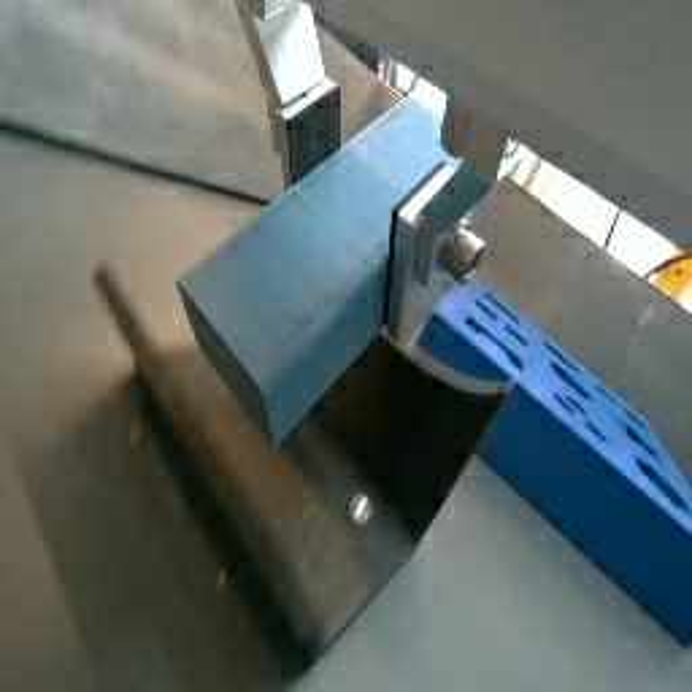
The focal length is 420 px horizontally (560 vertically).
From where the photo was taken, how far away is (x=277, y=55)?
4.74 inches

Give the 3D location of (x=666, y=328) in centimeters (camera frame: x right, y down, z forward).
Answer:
(38.6, -1.5, 49.1)

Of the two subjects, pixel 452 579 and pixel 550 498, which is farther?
pixel 550 498

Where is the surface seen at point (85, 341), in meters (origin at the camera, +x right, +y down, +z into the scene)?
(-0.109, -0.001, 0.180)

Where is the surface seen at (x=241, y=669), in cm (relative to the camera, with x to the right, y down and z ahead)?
(-2.8, 7.2, 12.4)

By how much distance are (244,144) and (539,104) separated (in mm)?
408

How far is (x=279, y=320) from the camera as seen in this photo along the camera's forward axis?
108 mm

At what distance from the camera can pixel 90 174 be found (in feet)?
0.946

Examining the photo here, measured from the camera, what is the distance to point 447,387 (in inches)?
7.06

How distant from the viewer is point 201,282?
0.113 meters

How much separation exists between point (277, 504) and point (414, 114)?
12.1cm

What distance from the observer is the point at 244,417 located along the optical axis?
18.9cm

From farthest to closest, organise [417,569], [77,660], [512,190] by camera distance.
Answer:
[512,190] → [417,569] → [77,660]

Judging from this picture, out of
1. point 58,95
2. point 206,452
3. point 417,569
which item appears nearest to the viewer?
point 206,452

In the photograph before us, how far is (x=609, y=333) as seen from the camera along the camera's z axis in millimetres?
516

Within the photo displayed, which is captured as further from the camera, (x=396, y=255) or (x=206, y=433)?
(x=206, y=433)

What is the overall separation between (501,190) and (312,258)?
54.8cm

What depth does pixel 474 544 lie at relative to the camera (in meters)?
0.228

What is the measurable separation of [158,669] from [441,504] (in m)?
0.120

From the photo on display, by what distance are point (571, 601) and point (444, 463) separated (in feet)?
0.419

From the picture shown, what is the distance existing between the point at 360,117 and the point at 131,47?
361 millimetres

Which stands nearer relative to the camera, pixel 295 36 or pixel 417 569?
pixel 295 36

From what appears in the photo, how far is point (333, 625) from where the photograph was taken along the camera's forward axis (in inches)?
5.54
